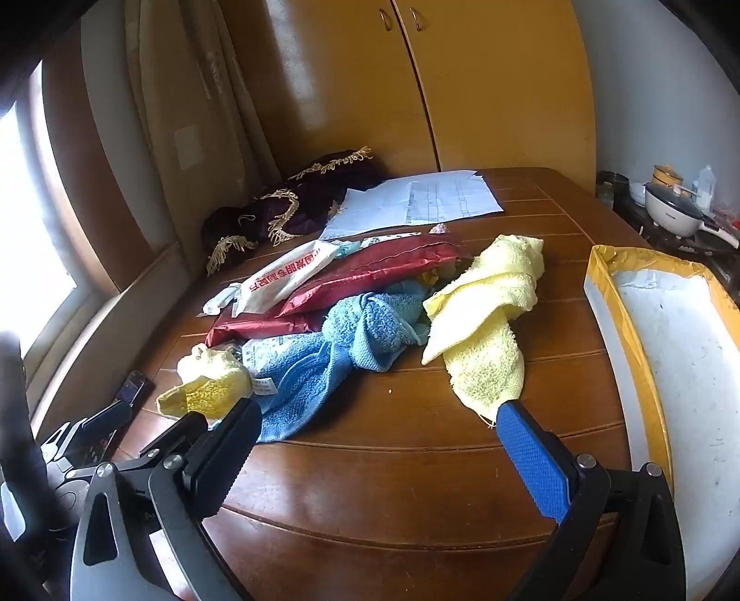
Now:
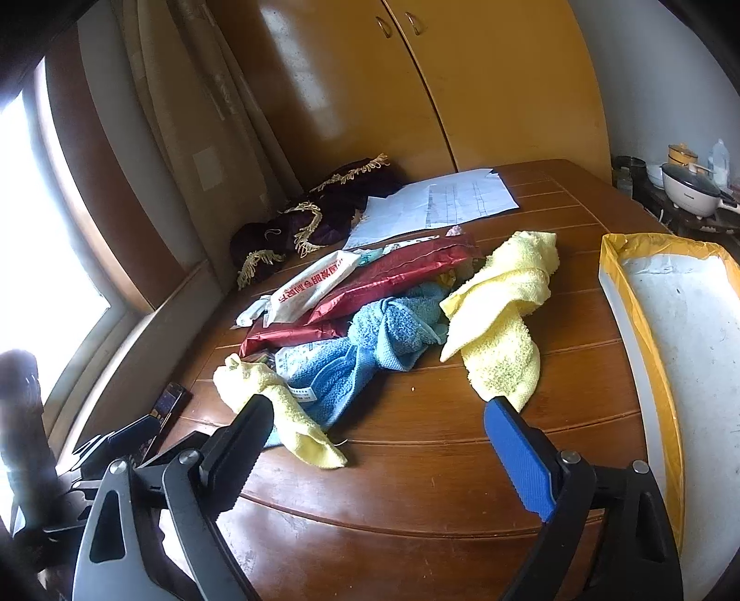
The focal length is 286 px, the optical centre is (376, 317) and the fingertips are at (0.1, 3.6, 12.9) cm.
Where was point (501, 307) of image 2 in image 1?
[489, 311]
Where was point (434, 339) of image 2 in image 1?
[413, 340]
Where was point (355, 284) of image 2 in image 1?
[332, 276]
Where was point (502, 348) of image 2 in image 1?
[486, 353]
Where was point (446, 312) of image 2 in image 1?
[428, 312]
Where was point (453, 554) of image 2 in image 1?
[436, 567]
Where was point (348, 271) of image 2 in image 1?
[325, 263]
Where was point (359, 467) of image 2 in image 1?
[333, 473]
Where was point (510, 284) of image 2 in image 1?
[499, 287]
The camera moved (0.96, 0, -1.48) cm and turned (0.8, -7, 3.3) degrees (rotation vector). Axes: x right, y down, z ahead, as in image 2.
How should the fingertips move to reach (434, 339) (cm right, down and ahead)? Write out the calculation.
Same point in image 1: (413, 340)
Lens distortion: small
With the camera's turn undone = (413, 340) rotated by (-0.8, 7, -3.3) degrees = (451, 341)
Parallax in x = 451 - 434 = 17 px
Pixels from centre = 451 - 376 = 75 px
Depth = (focal length * move right - pixels from centre * move ahead) / parallax = (286 * 0.96 - 75 * (-1.48)) / 17 = (274.56 - (-111)) / 17 = 385.56 / 17 = 22.7 cm
Right of the camera = (x - centre x) * depth / focal length = (434 - 376) * 22.7 / 286 = 4.6 cm
Down from the camera = (y - centre y) * depth / focal length = (339 - 317) * 22.7 / 286 = 1.7 cm
Offset = (right, down, depth) - fingertips = (4.6, 1.7, 22.7) - (0.1, 3.6, 12.9) = (4.5, -1.9, 9.8) cm
Is that point where the fingertips would close? no
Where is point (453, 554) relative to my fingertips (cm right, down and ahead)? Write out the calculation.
Same point in image 1: (436, 567)
Lens distortion: noticeable, but triangulation still works here
With the camera's turn undone = (436, 567) rotated by (-0.8, 7, -3.3) degrees = (490, 579)
Parallax in x = 490 - 453 = 37 px
Pixels from centre = 490 - 376 = 114 px
Depth = (focal length * move right - pixels from centre * move ahead) / parallax = (286 * 0.96 - 114 * (-1.48)) / 37 = (274.56 - (-168.72)) / 37 = 443.28 / 37 = 12.0 cm
Right of the camera ≈ 4.5 cm
Down from the camera ≈ 13.9 cm
Offset = (right, down, depth) - fingertips = (4.5, 13.9, 12.0) - (0.1, 3.6, 12.9) = (4.4, 10.3, -0.9) cm
Is that point where the fingertips would close? no
